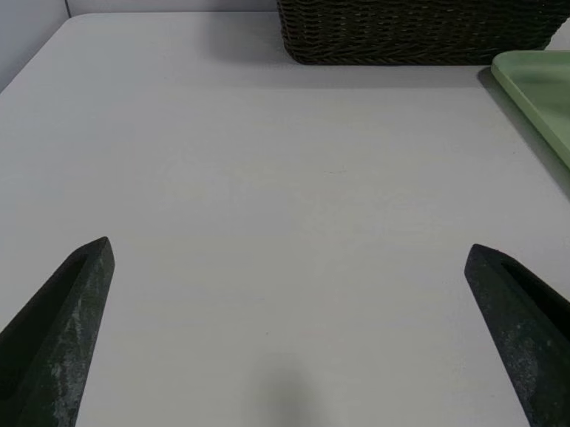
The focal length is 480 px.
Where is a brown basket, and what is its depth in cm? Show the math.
Pixel: (339, 32)
Edge pixels: (282, 32), (554, 32)
Size in the image = 554 - 282 = 272 px
Actual size ≈ 23.6 cm
Distance from the camera = focal length * actual size / size in the image = 480 * 23.6 / 272 = 41.6 cm
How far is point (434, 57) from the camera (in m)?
0.42
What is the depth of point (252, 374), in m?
0.20
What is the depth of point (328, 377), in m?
0.20
